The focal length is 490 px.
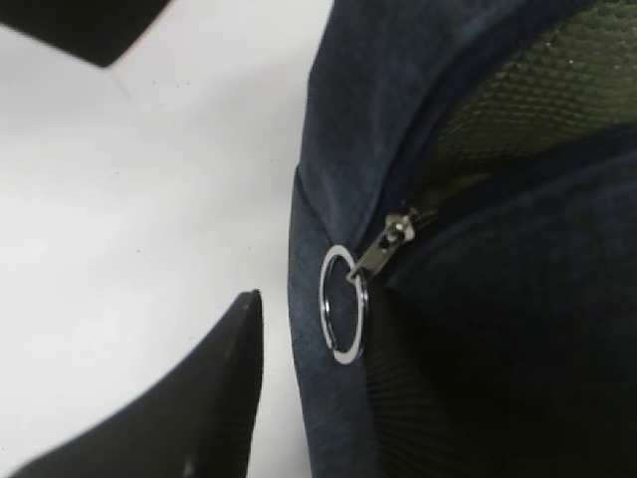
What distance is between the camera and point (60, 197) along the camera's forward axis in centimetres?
25.8

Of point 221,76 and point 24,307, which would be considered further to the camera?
point 221,76

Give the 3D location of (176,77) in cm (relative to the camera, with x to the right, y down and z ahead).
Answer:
(-9.0, -8.9, 30.6)

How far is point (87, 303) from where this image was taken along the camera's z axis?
23.2 cm

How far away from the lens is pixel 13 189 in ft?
0.844

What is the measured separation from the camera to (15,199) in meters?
0.255

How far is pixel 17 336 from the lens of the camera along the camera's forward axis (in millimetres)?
222

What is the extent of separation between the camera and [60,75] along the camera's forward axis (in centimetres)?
29.7

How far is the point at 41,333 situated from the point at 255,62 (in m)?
0.199

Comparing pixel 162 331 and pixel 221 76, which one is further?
pixel 221 76

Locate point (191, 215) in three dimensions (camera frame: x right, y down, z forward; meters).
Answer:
(-0.068, -0.003, 0.259)

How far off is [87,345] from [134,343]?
0.068ft

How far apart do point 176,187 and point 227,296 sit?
0.070m

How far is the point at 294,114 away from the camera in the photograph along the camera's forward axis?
299mm

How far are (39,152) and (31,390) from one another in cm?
12.8

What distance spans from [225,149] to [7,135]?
4.68 inches

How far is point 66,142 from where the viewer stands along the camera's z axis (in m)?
0.274

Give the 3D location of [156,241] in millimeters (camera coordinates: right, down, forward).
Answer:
(-84, 10, 250)

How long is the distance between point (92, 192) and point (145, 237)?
4.1 cm

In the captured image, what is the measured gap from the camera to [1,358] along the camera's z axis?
0.217m
